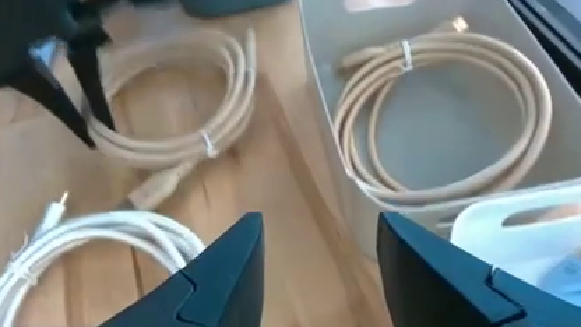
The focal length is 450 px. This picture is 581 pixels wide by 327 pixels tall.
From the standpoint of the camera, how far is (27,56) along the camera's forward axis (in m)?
0.264

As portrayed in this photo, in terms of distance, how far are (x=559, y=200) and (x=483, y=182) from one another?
3.9 centimetres

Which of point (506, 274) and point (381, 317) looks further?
point (381, 317)

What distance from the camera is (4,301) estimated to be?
262mm

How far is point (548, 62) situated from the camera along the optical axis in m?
0.271

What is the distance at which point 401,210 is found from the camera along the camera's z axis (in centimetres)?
21.5

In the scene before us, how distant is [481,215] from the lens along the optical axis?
0.228 metres

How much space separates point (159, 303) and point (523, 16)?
0.420 metres

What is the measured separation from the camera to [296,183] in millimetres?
327

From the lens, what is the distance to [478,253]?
0.262 meters

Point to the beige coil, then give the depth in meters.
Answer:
[186,106], 0.371 meters

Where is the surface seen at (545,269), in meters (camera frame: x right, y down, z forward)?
(0.155, 0.064, 0.275)

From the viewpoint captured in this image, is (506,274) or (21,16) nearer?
(506,274)

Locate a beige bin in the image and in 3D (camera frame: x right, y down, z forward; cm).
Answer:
[457,92], at (13.0, -5.5, 35.3)

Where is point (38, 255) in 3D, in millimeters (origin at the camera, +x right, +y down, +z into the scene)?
(-155, 56, 276)

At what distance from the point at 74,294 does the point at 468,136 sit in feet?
0.945

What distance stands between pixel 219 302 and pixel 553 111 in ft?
0.861

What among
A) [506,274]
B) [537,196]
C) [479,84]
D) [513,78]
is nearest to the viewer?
[506,274]

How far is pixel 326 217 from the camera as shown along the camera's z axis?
0.311 metres
